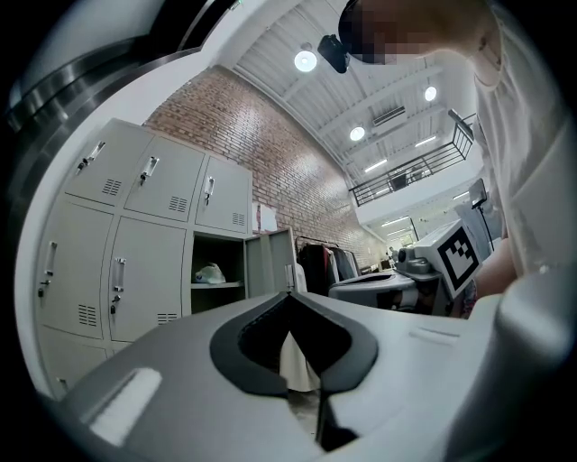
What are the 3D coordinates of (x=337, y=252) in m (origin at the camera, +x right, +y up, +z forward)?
(0.529, -0.245, 1.410)

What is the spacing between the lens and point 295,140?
2.754 meters

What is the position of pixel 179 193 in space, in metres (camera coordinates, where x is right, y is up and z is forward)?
(-0.465, 0.154, 0.481)

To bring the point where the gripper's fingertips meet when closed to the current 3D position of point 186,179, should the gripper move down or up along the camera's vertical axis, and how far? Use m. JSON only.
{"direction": "up", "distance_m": 0.285}

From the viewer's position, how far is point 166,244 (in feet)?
1.303

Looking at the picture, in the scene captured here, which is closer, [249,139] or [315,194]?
[249,139]

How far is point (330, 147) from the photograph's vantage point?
4582 mm

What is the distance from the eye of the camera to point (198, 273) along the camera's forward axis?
557 millimetres

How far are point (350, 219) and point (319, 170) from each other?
1.767 metres

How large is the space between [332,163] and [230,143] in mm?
4293

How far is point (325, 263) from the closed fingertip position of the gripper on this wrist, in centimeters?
107.0

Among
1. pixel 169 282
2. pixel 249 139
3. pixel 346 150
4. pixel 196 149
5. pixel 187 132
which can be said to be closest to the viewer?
pixel 169 282

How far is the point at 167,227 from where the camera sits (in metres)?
0.414

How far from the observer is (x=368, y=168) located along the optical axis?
197.53 inches

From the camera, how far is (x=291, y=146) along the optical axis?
8.129 feet

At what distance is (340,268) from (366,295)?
4.247 feet

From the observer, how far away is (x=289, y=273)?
52.6 cm

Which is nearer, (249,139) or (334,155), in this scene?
(249,139)

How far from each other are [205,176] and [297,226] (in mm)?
1328

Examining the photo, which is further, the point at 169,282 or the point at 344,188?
the point at 344,188

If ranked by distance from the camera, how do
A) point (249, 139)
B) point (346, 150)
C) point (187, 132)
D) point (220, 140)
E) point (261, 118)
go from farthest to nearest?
point (346, 150) → point (261, 118) → point (249, 139) → point (220, 140) → point (187, 132)

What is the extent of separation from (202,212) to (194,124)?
124.6cm

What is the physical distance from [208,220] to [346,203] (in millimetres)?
4351

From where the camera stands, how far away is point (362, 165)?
5.160 metres

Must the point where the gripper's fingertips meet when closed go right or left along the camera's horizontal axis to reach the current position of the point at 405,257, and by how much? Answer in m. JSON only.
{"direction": "right", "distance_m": 0.160}

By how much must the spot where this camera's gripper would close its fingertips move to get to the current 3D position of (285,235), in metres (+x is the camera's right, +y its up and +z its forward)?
(-0.022, 0.030, 0.472)

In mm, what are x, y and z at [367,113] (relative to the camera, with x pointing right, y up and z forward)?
(2686, 3977, 3404)
